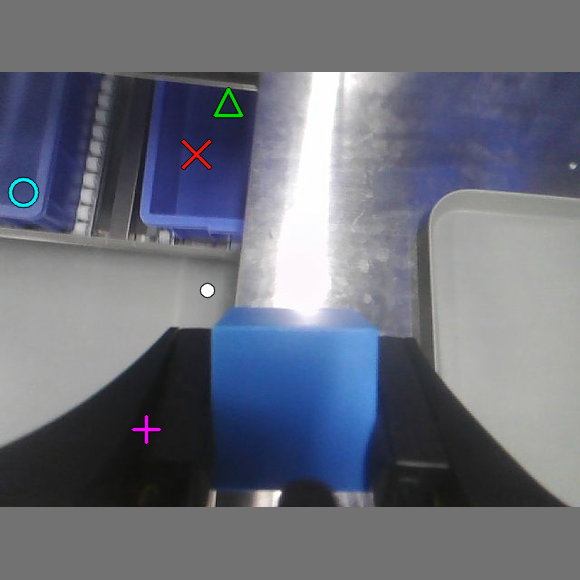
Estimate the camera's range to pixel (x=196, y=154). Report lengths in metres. 0.958 meters.
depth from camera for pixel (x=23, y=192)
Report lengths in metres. 0.853 meters.
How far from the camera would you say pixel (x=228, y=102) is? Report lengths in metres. 1.003 meters.
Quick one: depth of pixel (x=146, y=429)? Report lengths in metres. 0.081 meters.
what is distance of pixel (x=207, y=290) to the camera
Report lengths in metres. 1.013 meters.
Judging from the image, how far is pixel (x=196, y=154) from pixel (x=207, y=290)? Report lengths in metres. 0.302 meters.
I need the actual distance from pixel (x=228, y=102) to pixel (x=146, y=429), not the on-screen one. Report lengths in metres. 1.012 meters.
